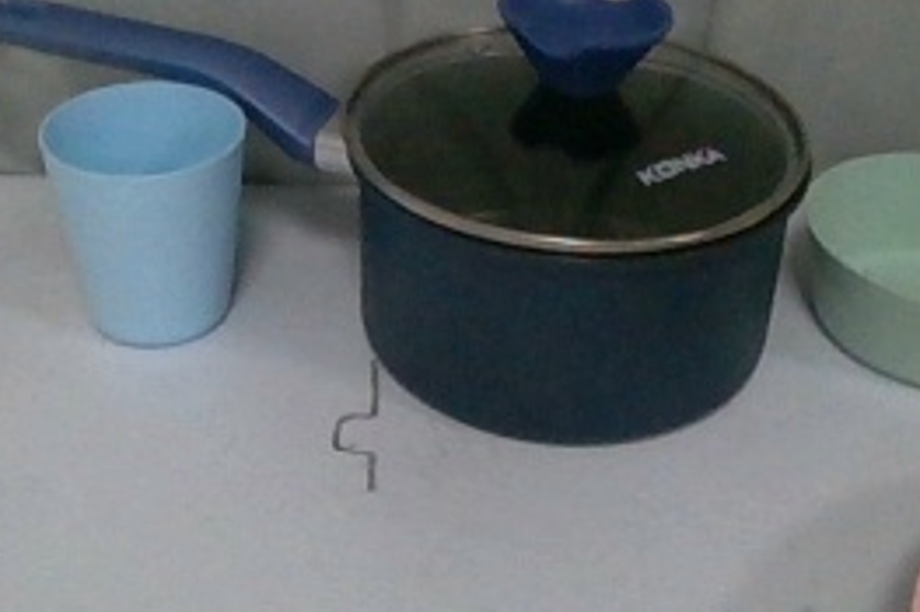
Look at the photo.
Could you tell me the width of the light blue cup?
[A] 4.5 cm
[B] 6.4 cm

B

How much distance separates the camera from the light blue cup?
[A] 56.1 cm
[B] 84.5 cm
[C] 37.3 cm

A

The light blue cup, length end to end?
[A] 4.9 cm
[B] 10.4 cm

B

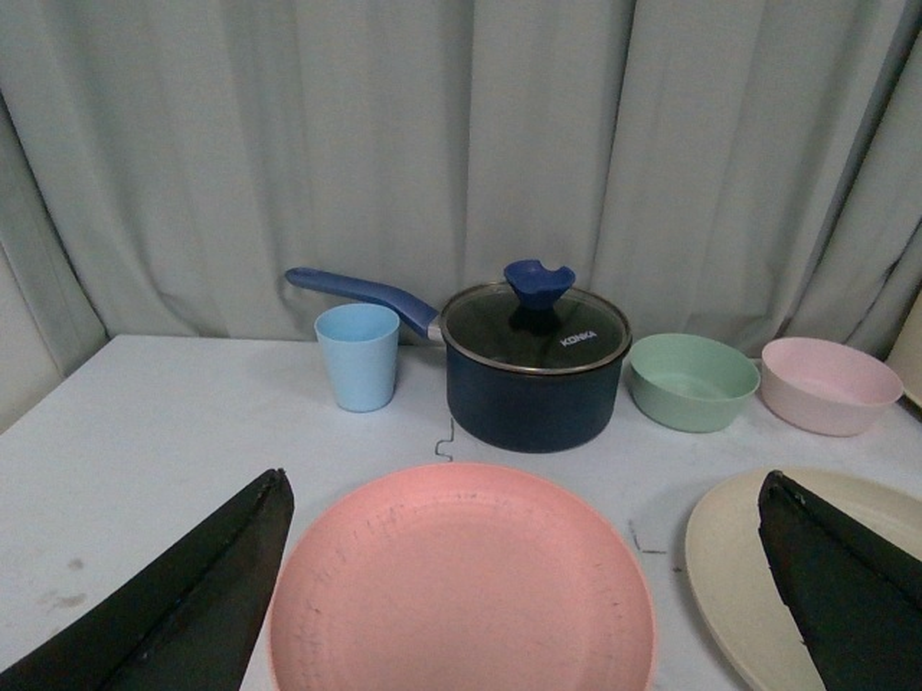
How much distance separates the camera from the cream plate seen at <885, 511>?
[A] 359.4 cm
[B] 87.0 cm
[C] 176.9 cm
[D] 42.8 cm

D

